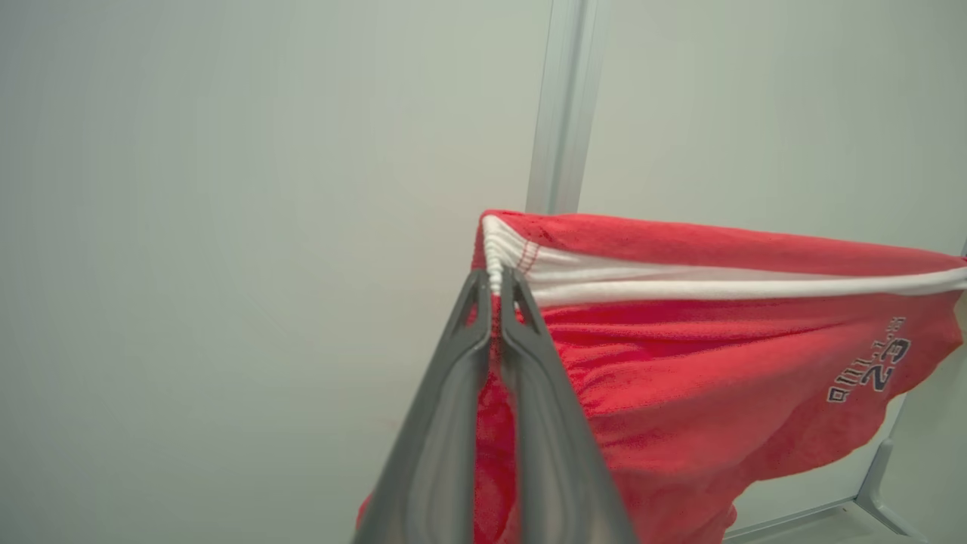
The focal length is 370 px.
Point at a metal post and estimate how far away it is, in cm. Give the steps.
Location: (562, 106)
Endpoints: (539, 102), (595, 109)
Size in the image = √((595 - 539)² + (109 - 102)²) = 56 px
Actual size ≈ 6.9 cm
Distance from the camera = focal length · actual size / size in the image = 370 · 6.9 / 56 = 45.6 cm
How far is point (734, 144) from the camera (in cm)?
48.7
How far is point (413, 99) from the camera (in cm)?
38.1
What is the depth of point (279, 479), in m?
0.441
